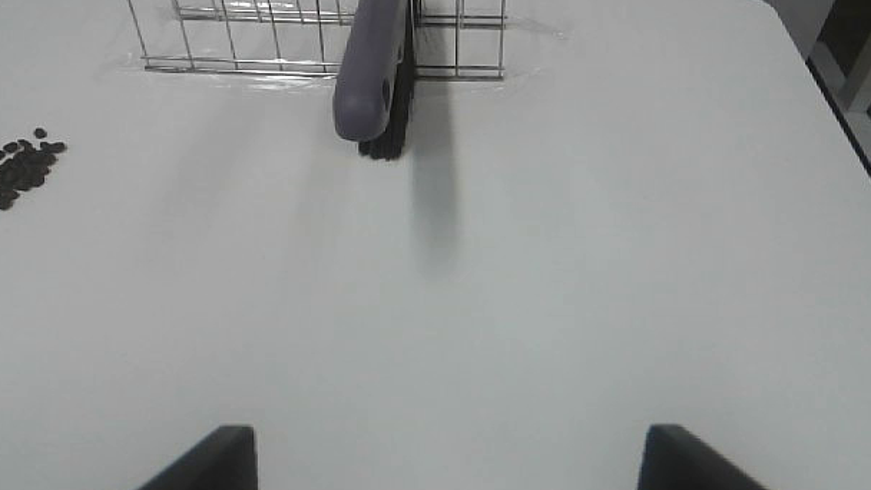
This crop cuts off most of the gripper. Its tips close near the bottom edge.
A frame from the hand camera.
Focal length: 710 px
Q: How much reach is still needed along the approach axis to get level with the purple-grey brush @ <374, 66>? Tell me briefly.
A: 29.2 centimeters more.
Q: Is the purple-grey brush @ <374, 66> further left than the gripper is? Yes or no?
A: yes
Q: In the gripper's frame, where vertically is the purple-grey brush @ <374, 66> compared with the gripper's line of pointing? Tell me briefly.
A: That's 4.8 centimeters up, gripper frame.
